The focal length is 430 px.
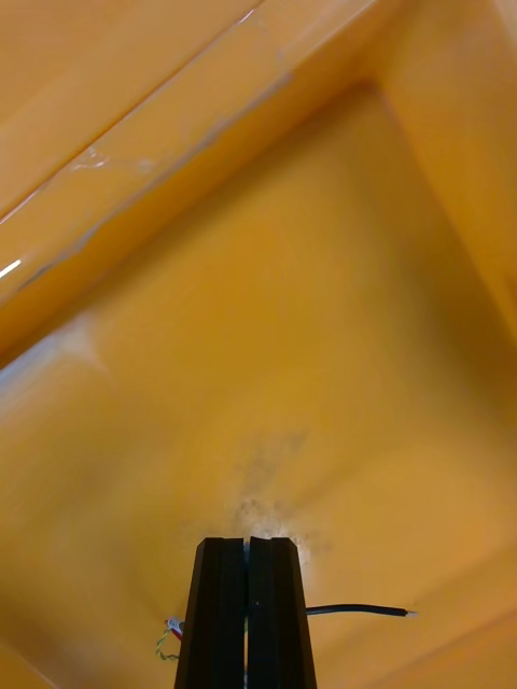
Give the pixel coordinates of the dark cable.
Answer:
(360, 609)

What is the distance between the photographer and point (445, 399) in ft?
0.628

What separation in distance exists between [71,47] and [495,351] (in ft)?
0.676

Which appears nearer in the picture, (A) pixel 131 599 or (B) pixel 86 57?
(B) pixel 86 57

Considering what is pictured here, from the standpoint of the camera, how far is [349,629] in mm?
228

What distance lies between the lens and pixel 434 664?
23.2 centimetres

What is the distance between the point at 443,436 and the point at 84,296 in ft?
0.561

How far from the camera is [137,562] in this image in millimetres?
211

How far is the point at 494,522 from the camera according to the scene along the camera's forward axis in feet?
0.692

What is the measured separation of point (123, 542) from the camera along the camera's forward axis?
0.682 feet

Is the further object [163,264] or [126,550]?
[126,550]

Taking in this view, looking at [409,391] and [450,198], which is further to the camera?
[409,391]

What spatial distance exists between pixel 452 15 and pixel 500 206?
60mm

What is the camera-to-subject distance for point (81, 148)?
9.9cm

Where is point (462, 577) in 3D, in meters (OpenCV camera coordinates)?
(0.112, 0.122, 0.220)

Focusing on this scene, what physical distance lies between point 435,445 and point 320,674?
5.97 inches

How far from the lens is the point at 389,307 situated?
179mm

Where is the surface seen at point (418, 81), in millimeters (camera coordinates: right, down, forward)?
(55, -85, 136)
